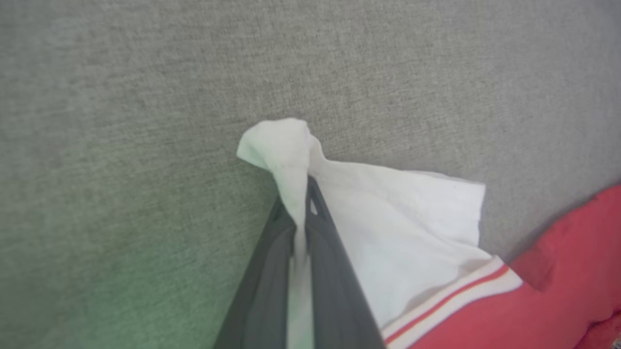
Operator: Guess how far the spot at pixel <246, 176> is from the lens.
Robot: 9.3cm
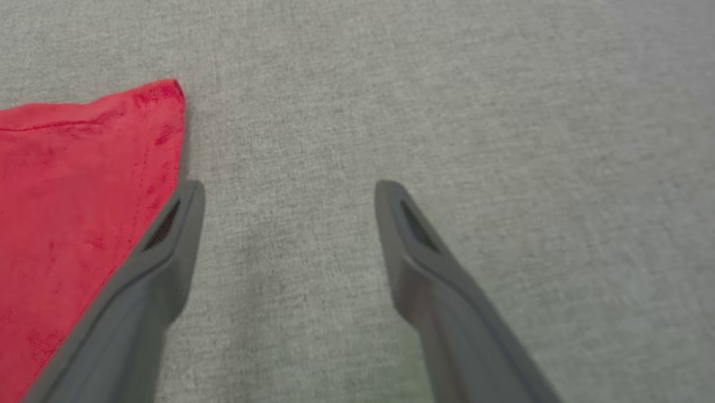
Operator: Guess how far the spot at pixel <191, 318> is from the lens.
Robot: 12.5cm
